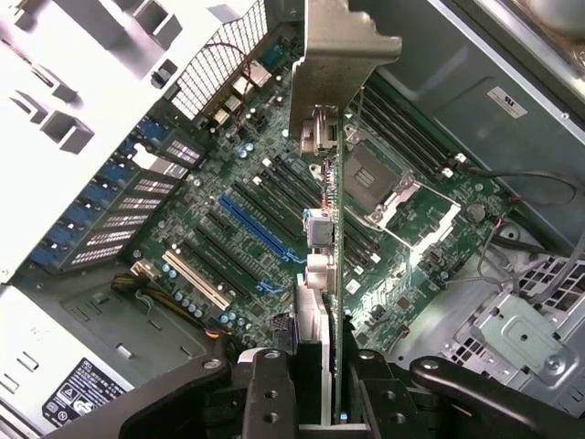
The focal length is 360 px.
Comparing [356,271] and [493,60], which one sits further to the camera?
[356,271]

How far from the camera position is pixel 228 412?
0.319 ft

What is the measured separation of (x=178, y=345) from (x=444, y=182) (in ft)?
1.030

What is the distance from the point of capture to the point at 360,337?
15.26 inches

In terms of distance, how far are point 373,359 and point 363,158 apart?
295mm

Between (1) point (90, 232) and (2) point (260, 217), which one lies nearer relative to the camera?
(1) point (90, 232)

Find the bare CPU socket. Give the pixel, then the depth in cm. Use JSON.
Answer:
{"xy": [369, 178], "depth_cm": 38.2}

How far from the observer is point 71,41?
15.35 inches

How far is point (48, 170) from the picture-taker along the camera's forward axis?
39.8 centimetres

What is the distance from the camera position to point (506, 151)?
12.83 inches

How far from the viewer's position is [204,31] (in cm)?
23.0

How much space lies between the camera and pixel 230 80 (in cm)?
34.7

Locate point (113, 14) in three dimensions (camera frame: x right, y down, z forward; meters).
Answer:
(-0.195, -0.230, 0.390)

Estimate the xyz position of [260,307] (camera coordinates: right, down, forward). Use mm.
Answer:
(-34, 89, 385)

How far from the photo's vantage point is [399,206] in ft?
1.233

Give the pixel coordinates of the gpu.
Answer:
[335,182]

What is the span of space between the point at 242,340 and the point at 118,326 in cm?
13.2

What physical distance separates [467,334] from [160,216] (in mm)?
363

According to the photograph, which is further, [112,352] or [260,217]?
[260,217]

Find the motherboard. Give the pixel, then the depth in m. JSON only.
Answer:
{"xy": [228, 175], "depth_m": 0.382}
